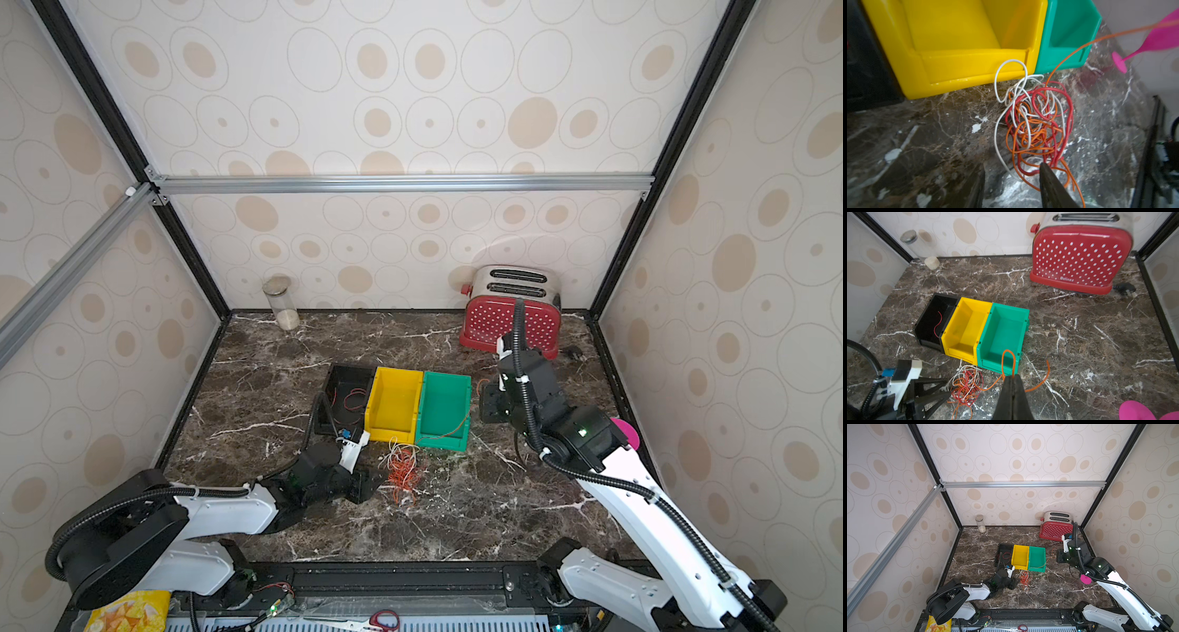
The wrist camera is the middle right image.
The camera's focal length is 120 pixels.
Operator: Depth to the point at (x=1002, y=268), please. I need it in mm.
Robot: It's 539 mm away.
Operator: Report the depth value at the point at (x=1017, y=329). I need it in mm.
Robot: The camera is 403 mm from the point at (x=1017, y=329).
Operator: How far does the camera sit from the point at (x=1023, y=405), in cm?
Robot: Looks like 6.5 cm.
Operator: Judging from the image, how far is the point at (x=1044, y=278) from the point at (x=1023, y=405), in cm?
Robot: ~41.9 cm
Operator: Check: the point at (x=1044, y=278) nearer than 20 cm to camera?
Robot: no
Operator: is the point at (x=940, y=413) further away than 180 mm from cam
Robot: yes
